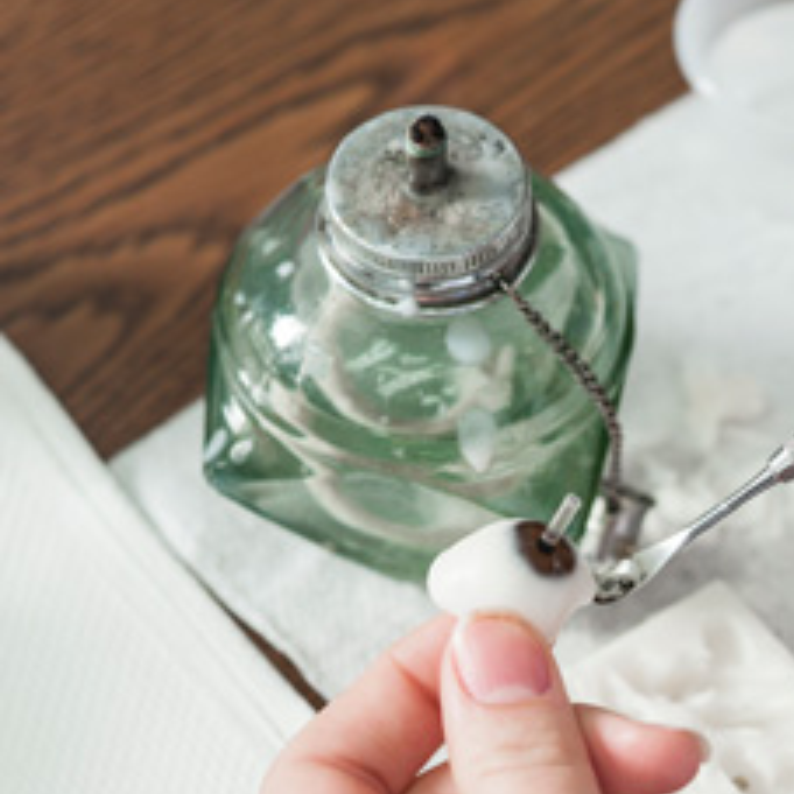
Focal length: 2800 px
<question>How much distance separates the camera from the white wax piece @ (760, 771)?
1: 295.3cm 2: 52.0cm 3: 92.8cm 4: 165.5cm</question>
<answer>2</answer>
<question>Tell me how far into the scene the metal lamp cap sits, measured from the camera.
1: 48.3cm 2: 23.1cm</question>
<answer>1</answer>
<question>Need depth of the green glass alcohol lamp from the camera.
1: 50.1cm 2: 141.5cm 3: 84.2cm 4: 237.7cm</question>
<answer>1</answer>
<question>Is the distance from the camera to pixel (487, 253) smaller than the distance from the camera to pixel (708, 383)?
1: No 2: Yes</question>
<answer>2</answer>
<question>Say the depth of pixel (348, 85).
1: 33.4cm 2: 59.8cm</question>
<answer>2</answer>
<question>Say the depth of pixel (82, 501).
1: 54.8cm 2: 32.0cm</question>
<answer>1</answer>
